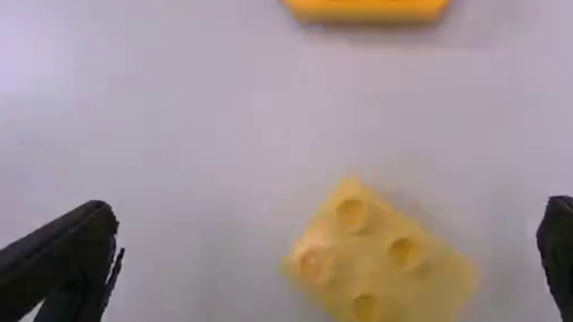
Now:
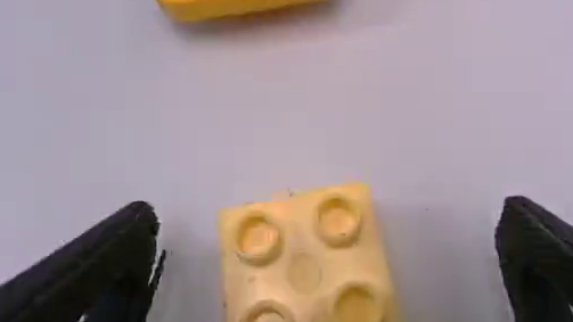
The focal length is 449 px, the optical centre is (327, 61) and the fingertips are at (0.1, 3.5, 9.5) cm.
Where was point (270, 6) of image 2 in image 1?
[381, 20]
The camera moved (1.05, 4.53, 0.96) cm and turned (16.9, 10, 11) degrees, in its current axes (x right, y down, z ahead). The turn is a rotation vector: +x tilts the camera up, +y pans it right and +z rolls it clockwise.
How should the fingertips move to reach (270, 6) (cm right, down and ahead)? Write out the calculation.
Same point in image 1: (381, 20)
Lens distortion: small
With the camera's turn undone = (381, 20) rotated by (-16.9, -10, -11) degrees = (306, 151)
Parallax in y = 151 - 6 = 145 px
Pixels from centre = 151 - 61 = 90 px
Depth = (focal length * move down - pixels from centre * move ahead) / parallax = (449 * 4.53 - 90 * 0.96) / 145 = (2033.97 - 86.4) / 145 = 1947.57 / 145 = 13.4 cm
Right of the camera = (x - centre x) * depth / focal length = (270 - 327) * 13.4 / 449 = -1.7 cm
Down from the camera = (y - centre y) * depth / focal length = (6 - 61) * 13.4 / 449 = -1.6 cm
From the fingertips = (right, down, depth) - fingertips = (-1.7, -1.6, 13.4) - (0.1, 3.5, 9.5) = (-1.8, -5.1, 3.9) cm
If I closed now, would that point be between the fingertips? no
